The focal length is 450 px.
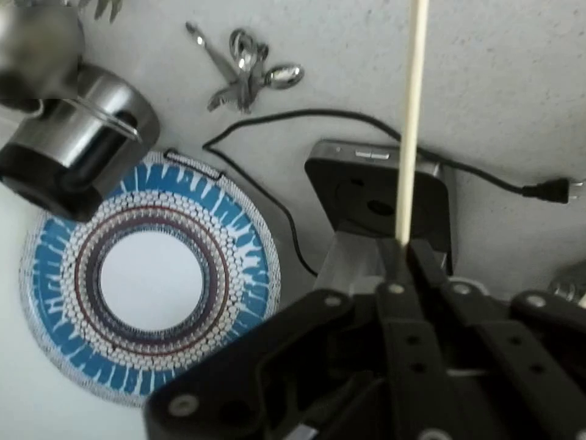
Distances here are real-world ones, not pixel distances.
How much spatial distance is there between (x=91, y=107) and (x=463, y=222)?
1.644ft

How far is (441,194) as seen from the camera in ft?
1.591

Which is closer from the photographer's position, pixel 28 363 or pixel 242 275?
pixel 242 275

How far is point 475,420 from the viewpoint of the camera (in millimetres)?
81

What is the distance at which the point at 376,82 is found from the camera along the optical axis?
0.435 metres

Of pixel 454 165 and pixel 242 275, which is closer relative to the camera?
pixel 454 165

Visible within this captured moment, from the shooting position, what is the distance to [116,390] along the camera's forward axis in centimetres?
80.6

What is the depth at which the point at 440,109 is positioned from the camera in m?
0.431

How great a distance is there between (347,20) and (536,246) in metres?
0.384

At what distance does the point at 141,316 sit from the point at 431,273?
0.761m

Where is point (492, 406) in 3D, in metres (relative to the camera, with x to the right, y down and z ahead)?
(0.039, 0.036, 0.084)

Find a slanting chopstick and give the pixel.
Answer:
(411, 122)

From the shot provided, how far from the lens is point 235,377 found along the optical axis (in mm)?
92

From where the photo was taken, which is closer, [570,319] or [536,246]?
[570,319]

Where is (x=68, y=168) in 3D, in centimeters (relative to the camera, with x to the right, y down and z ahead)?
(-27.8, -6.3, 57.6)

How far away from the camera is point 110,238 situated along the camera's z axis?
78.3 cm

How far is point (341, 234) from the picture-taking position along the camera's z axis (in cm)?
65.4

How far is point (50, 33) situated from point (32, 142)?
5.27 inches
